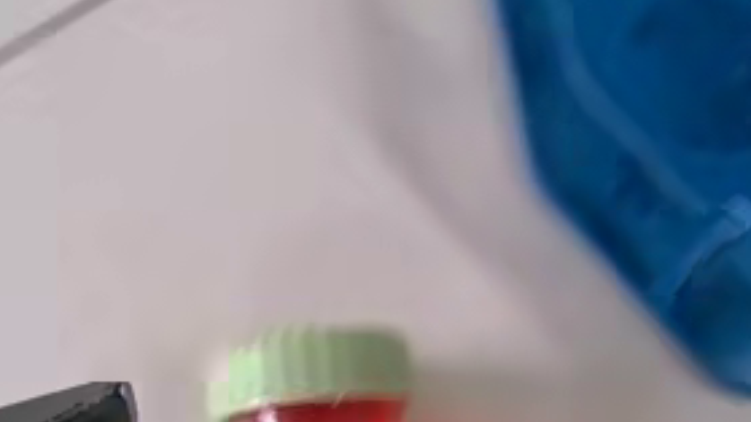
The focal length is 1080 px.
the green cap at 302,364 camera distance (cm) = 17
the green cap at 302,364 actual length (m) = 0.03
